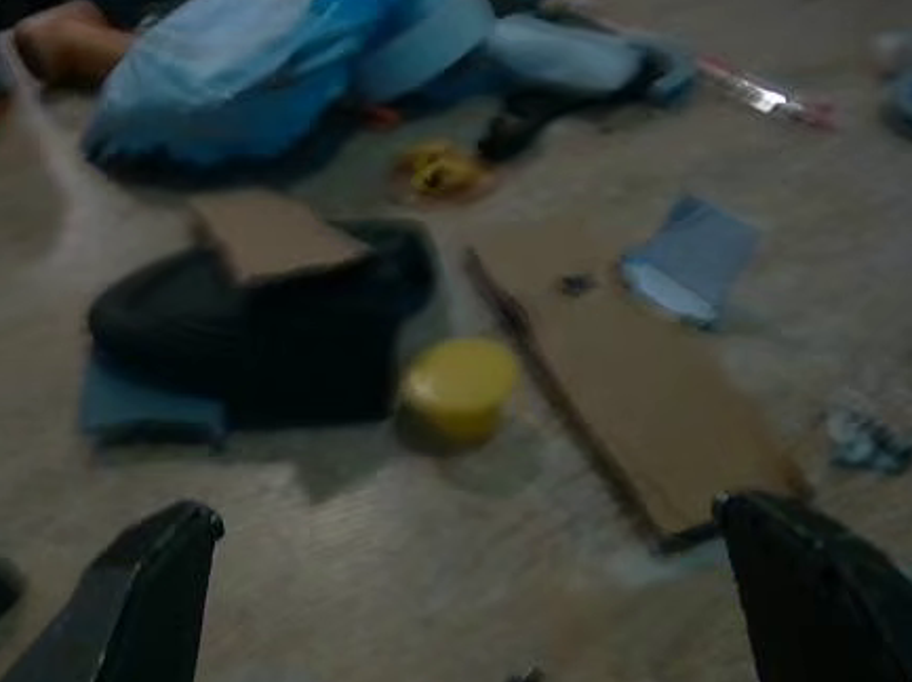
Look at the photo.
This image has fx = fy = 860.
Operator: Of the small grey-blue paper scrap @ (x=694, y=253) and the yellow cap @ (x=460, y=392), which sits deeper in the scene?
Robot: The small grey-blue paper scrap.
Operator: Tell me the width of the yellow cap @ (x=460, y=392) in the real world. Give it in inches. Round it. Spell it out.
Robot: One inch.
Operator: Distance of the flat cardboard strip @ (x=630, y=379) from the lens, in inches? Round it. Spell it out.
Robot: Nine inches.
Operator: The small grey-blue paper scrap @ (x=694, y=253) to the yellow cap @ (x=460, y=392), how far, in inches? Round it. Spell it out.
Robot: Four inches.
